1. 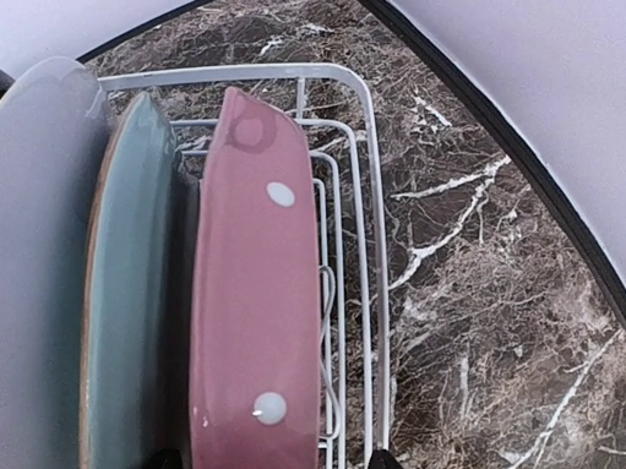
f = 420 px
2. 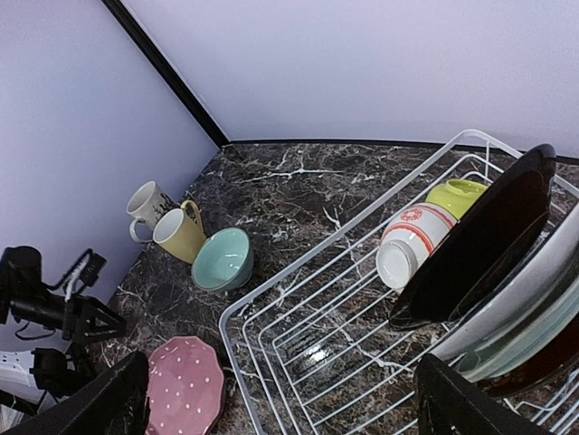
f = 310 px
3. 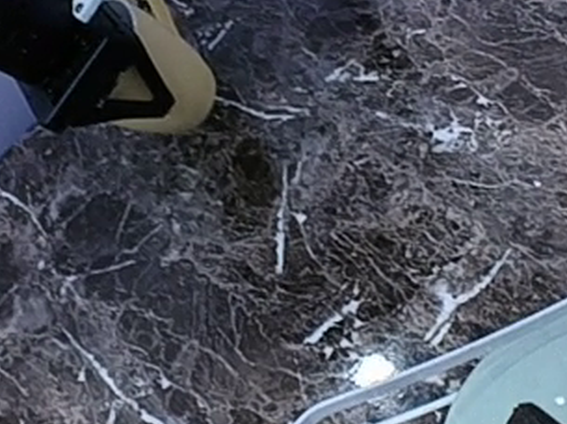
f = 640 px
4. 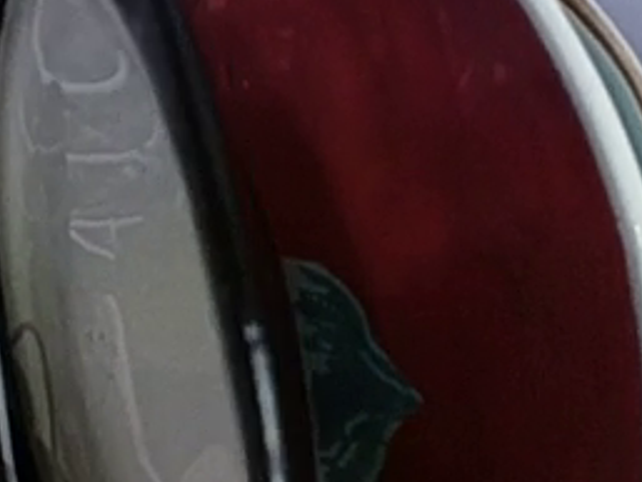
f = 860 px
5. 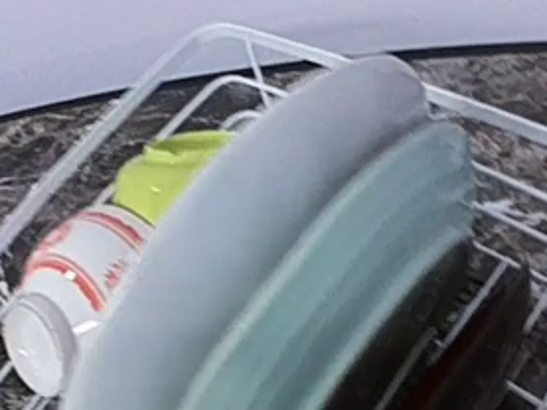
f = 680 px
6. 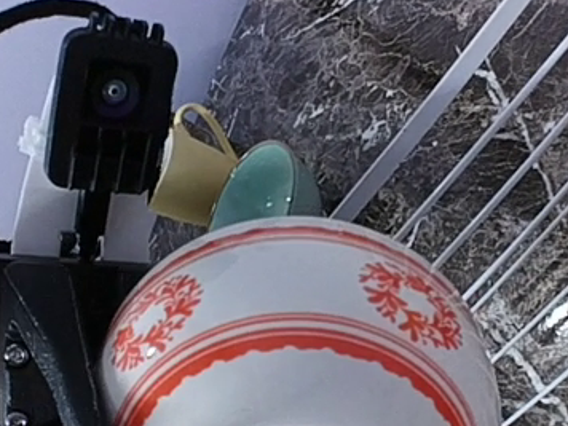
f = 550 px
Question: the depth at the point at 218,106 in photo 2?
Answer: Roughly 0.825m from the viewpoint.

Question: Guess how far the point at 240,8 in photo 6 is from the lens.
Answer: 0.818m or so.

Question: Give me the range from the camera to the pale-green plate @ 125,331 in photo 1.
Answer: 0.079m.

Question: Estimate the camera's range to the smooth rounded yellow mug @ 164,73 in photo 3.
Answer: 0.397m or so.

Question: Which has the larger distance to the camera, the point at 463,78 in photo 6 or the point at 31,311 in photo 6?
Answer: The point at 463,78 in photo 6 is more distant.

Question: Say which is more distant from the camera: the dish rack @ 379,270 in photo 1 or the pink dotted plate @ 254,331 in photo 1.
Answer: That would be the dish rack.

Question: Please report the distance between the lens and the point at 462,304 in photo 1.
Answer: I'd say 0.283m.

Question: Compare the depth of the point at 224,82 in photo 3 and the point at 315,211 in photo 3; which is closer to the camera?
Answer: The point at 315,211 in photo 3 is in front.

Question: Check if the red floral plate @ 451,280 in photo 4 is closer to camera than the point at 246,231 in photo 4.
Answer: no

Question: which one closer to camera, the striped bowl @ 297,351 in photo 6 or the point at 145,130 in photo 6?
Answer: The striped bowl @ 297,351 in photo 6 is in front.

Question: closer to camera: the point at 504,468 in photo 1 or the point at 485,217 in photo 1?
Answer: The point at 504,468 in photo 1.

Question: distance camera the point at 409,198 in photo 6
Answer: That's 0.366m.

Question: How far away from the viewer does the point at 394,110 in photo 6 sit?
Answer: It's 0.409m away.

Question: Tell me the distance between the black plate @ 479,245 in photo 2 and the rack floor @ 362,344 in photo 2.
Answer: Best guess: 0.239m.

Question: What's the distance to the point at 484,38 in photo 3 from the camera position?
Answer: Roughly 0.439m.

